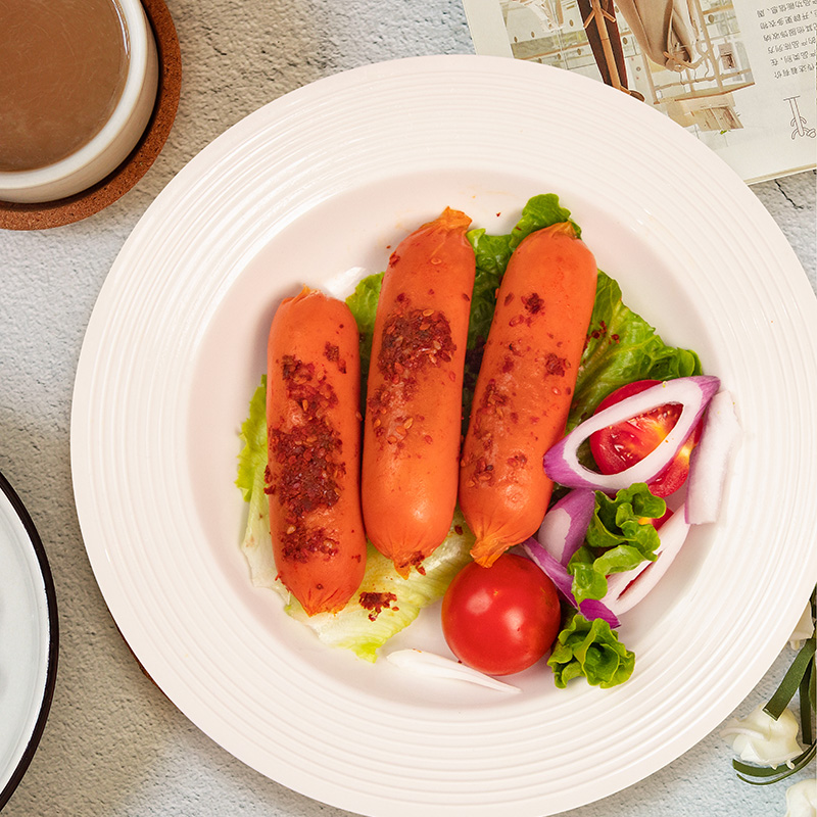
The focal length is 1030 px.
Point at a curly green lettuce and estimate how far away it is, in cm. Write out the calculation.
Position in the image: (616, 539)
Endpoints: (575, 597), (650, 491)
Apparent size = √((650 − 575)² + (597 − 491)²) = 130 px
Physical size ≈ 3.6 cm
Distance from the camera = focal length × physical size / apparent size = 1030 × 3.6 / 130 = 28.5 cm
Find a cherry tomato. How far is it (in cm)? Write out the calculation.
Position in the image: (500, 615)
Endpoints: (453, 653), (547, 578)
Apparent size = √((547 − 453)² + (653 − 578)²) = 120 px
Physical size ≈ 3.5 cm
Distance from the camera = focal length × physical size / apparent size = 1030 × 3.5 / 120 = 30.0 cm
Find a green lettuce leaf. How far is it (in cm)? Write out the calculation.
Position in the image: (379, 575)
Endpoints: (236, 479), (414, 618)
Apparent size = √((414 − 236)² + (618 − 479)²) = 226 px
Physical size ≈ 6.8 cm
Distance from the camera = focal length × physical size / apparent size = 1030 × 6.8 / 226 = 31.0 cm
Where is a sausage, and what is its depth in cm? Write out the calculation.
Position in the image: (417, 392)
Endpoints: (401, 573), (447, 208)
Apparent size = √((447 − 401)² + (573 − 208)²) = 368 px
Physical size ≈ 10.4 cm
Distance from the camera = focal length × physical size / apparent size = 1030 × 10.4 / 368 = 29.1 cm
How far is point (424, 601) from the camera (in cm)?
31.7
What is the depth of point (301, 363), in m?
0.292
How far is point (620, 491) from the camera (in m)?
0.289
